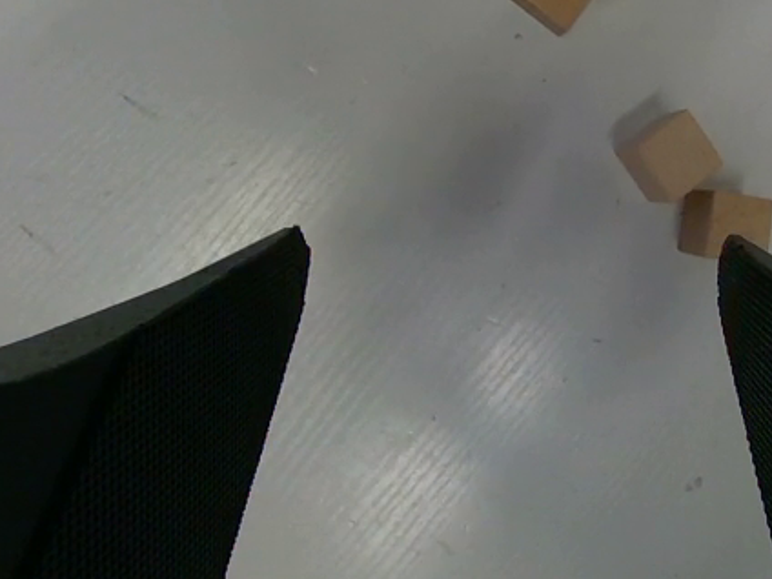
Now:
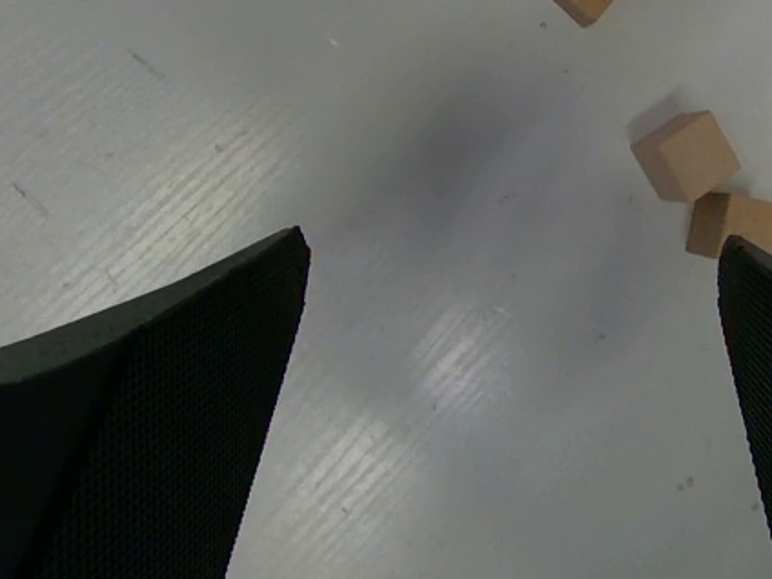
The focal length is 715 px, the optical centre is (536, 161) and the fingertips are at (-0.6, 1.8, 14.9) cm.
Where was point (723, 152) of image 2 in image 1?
[704, 149]
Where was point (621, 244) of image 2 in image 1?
[612, 248]
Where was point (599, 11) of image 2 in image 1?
[572, 19]
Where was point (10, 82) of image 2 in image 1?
[12, 132]
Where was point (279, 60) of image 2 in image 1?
[263, 91]
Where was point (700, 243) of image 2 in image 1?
[691, 242]
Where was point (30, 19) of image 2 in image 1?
[27, 71]
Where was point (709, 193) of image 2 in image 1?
[693, 192]
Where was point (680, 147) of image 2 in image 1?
[661, 147]
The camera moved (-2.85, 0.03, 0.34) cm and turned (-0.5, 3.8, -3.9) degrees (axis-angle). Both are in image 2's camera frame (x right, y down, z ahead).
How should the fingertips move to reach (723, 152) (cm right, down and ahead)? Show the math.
Same point in image 1: (704, 149)
Lens distortion: small
With the camera's turn undone = (704, 149) rotated by (0.5, -3.8, 3.9) degrees = (655, 153)
Shift in x = 655 - 723 = -68 px
Pixels from centre = 655 - 536 = 119 px
Depth = (focal length * move right - pixels from centre * move ahead) / shift = (715 * (-2.85) - 119 * 0.34) / (-68) = (-2037.75 - 40.46) / (-68) = -2078.21 / (-68) = 30.6 cm
Right of the camera = (x - centre x) * depth / focal length = (723 - 536) * 30.6 / 715 = 8.0 cm
Down from the camera = (y - centre y) * depth / focal length = (152 - 161) * 30.6 / 715 = -0.4 cm
From the fingertips = (right, down, depth) - fingertips = (8.0, -0.4, 30.6) - (-0.6, 1.8, 14.9) = (8.6, -2.2, 15.7) cm
Between the fingers? no
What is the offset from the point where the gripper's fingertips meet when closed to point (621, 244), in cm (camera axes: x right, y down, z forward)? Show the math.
Same point in image 1: (612, 248)
Lens distortion: small
With the camera's turn undone = (612, 248) rotated by (0.5, -3.8, 3.9) degrees = (558, 245)
Shift in x = 558 - 621 = -63 px
Pixels from centre = 558 - 536 = 22 px
Depth = (focal length * move right - pixels from centre * move ahead) / shift = (715 * (-2.85) - 22 * 0.34) / (-63) = (-2037.75 - 7.48) / (-63) = -2045.23 / (-63) = 32.5 cm
Right of the camera = (x - centre x) * depth / focal length = (621 - 536) * 32.5 / 715 = 3.9 cm
Down from the camera = (y - centre y) * depth / focal length = (244 - 161) * 32.5 / 715 = 3.8 cm
From the fingertips = (right, down, depth) - fingertips = (3.9, 3.8, 32.5) - (-0.6, 1.8, 14.9) = (4.5, 2.0, 17.6) cm
Between the fingers? no
